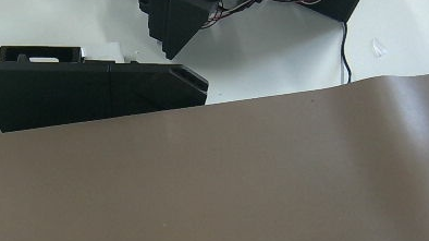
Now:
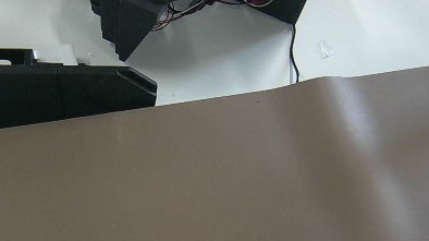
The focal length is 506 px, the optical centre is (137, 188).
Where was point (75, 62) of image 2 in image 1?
[124, 60]
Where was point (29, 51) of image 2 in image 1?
[78, 49]
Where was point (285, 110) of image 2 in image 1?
[340, 110]
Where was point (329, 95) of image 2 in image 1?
[387, 95]
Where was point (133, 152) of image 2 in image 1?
[183, 151]
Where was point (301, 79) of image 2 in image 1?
[353, 78]
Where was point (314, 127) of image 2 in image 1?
[370, 127]
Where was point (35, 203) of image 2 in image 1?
[85, 201]
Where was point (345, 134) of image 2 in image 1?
[403, 136]
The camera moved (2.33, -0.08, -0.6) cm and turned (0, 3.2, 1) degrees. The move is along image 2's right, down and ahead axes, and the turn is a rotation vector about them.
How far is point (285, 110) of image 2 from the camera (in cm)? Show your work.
Match in image 1: (340, 110)
Lens distortion: small
Without the rotation = (340, 110) rotated by (0, -3.2, -1) degrees = (307, 108)
Shift in x = 307 - 285 = 22 px
Pixels from centre = 307 - 137 = 170 px
Depth = (focal length × move right - pixels from centre × move ahead) / shift = (506 × 2.33 - 170 × (-0.6)) / 22 = (1178.98 - (-102)) / 22 = 1280.98 / 22 = 58.2 cm
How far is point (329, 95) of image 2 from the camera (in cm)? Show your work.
Match in image 1: (387, 95)
Lens distortion: small
Without the rotation = (387, 95) rotated by (0, -3.2, -1) degrees = (351, 93)
Shift in x = 351 - 329 = 22 px
Pixels from centre = 351 - 137 = 214 px
Depth = (focal length × move right - pixels from centre × move ahead) / shift = (506 × 2.33 - 214 × (-0.6)) / 22 = (1178.98 - (-128.4)) / 22 = 1307.38 / 22 = 59.4 cm
